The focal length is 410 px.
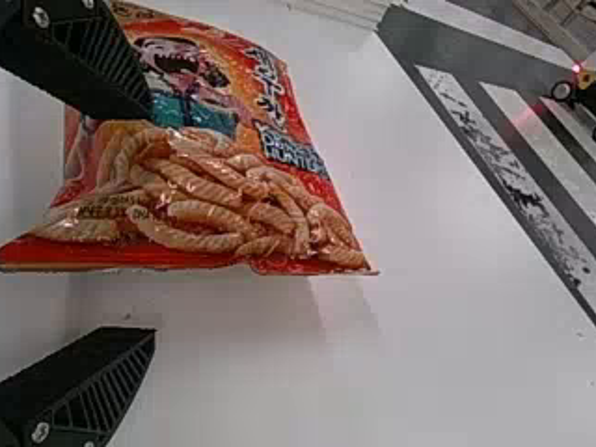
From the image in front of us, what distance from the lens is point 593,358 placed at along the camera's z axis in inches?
13.31

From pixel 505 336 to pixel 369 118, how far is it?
23.6 cm

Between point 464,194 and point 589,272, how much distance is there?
2.179 m

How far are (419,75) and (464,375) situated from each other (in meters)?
2.635

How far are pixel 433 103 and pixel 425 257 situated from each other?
2.336 m

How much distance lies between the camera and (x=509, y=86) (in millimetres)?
3334

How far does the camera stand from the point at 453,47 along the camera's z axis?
128.92 inches

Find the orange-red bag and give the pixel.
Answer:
(218, 187)

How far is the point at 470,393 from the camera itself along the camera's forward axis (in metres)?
0.259

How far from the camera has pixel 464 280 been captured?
1.063 ft

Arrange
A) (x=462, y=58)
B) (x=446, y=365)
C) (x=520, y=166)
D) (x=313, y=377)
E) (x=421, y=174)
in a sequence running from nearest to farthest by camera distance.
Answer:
(x=313, y=377) < (x=446, y=365) < (x=421, y=174) < (x=520, y=166) < (x=462, y=58)

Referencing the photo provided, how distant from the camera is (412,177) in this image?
380 millimetres

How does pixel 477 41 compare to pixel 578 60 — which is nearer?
pixel 477 41

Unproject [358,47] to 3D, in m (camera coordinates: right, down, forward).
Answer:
(0.075, -0.220, 0.501)

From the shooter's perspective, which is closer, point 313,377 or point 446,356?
point 313,377

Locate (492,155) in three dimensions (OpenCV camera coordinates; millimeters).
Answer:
(1155, -404, 2377)

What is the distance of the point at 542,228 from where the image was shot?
6.993 feet

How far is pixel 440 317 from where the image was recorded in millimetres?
288
